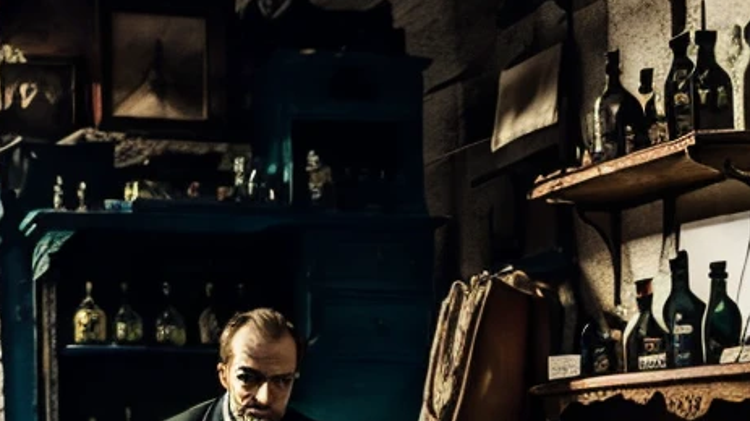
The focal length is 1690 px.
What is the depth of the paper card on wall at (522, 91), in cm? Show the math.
Endpoints: (559, 44), (491, 152)
Real size ≈ 40.6 cm
Size in pixels = √((559 − 491)² + (152 − 44)²) = 128 px
Distance = focal length × real size / size in pixels = 1690 × 40.6 / 128 = 536.0 cm
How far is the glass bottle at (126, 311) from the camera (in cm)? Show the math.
Endpoints: (126, 284), (126, 346)
Real size ≈ 21.2 cm
Size in pixels = 346 − 284 = 62 px
Distance = focal length × real size / size in pixels = 1690 × 21.2 / 62 = 577.9 cm
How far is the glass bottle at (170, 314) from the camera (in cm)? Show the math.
Endpoints: (166, 281), (166, 346)
Real size ≈ 22.5 cm
Size in pixels = 346 − 281 = 65 px
Distance = focal length × real size / size in pixels = 1690 × 22.5 / 65 = 585.0 cm
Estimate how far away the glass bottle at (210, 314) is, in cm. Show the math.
Endpoints: (209, 282), (208, 346)
Real size ≈ 22.5 cm
Size in pixels = √((209 − 208)² + (346 − 282)²) = 64 px
Distance = focal length × real size / size in pixels = 1690 × 22.5 / 64 = 594.1 cm
